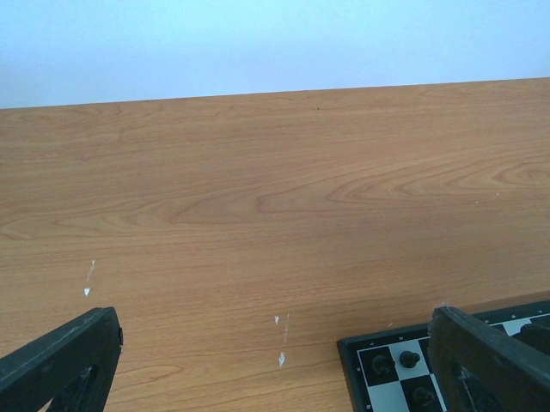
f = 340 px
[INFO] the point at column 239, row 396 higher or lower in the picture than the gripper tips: lower
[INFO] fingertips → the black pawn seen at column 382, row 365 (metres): 0.27
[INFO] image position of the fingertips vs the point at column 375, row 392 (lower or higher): higher
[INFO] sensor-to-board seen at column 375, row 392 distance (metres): 0.31
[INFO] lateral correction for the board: right
